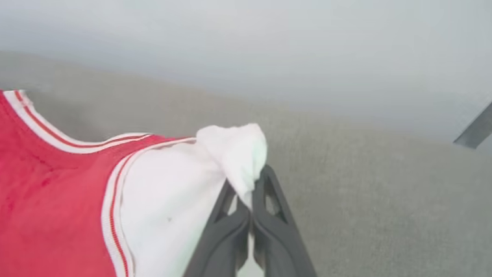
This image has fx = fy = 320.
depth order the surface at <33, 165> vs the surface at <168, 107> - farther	the surface at <168, 107>
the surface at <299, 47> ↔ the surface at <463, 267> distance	32.8cm
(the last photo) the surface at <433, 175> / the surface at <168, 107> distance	31.3cm
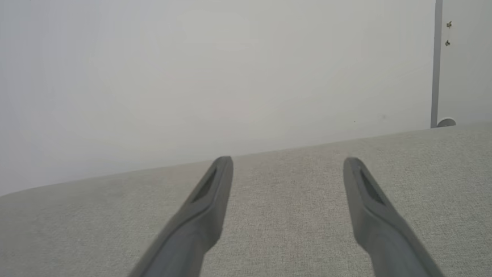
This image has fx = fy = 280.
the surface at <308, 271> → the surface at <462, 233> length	14.2cm
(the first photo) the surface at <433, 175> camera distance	34.8cm
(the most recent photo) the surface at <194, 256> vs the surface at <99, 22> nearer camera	the surface at <194, 256>
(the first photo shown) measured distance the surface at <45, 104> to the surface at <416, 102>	53.1cm
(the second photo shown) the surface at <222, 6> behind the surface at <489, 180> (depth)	24.8cm
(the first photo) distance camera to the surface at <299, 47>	46.9cm
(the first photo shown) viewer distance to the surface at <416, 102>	50.2cm
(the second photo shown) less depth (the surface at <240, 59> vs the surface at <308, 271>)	the surface at <308, 271>
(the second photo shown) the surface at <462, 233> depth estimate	23.4cm
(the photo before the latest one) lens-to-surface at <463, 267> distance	29.6cm
